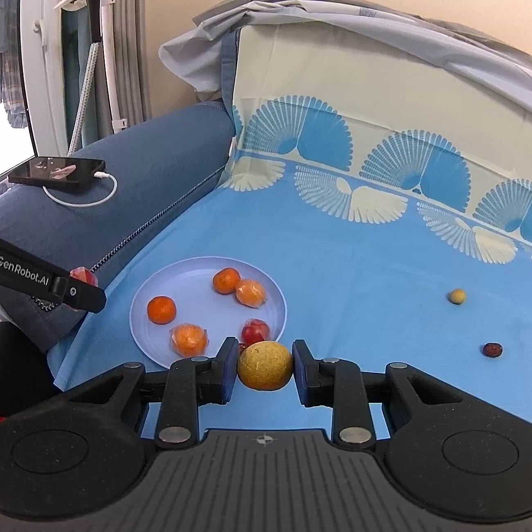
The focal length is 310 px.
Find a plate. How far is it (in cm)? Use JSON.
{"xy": [185, 281], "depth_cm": 43.1}
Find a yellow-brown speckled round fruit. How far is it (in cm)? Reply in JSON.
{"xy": [264, 366], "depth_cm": 12.4}
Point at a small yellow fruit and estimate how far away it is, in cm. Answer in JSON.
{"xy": [458, 296], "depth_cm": 41.6}
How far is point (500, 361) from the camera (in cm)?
33.9
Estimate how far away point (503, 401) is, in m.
0.290
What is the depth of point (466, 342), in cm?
37.0
